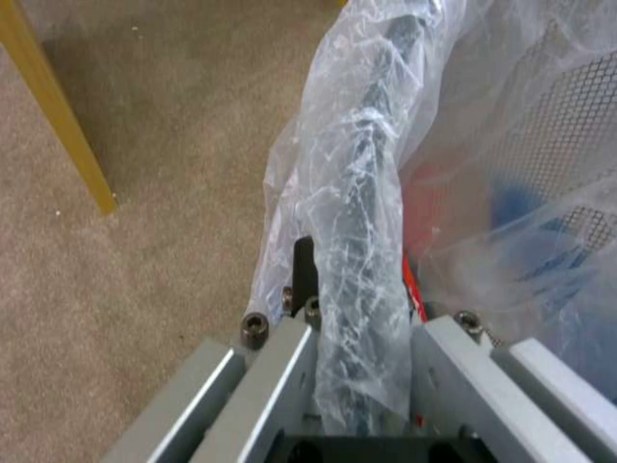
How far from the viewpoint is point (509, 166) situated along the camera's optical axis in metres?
0.211

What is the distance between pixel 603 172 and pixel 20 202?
71.9 centimetres

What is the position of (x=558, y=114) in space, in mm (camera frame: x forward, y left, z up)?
(185, -148, 53)

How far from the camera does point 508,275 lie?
22.8 cm

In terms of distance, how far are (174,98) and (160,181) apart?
15.9cm

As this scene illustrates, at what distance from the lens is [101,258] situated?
1.597ft

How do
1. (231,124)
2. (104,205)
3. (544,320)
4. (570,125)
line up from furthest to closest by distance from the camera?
(231,124) > (104,205) > (544,320) > (570,125)

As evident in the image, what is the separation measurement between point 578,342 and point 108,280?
1.794ft

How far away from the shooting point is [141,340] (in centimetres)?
44.4

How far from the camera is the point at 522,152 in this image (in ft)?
0.668

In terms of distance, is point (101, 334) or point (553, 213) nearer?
point (553, 213)

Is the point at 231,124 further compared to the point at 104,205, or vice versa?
the point at 231,124

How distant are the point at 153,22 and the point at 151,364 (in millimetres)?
590

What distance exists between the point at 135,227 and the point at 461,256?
48.2cm

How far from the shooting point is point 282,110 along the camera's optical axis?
2.145 feet

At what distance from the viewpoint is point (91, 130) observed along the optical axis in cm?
57.9

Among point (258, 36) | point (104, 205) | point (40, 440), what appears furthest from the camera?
point (258, 36)

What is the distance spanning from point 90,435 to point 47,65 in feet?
1.106

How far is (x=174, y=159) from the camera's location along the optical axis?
57.6cm

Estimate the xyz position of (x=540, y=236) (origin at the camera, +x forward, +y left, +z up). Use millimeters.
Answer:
(210, -156, -1)

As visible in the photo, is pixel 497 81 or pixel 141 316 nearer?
pixel 497 81

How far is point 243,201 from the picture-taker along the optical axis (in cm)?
55.7

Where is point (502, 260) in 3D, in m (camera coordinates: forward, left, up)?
(0.229, -0.142, -0.015)
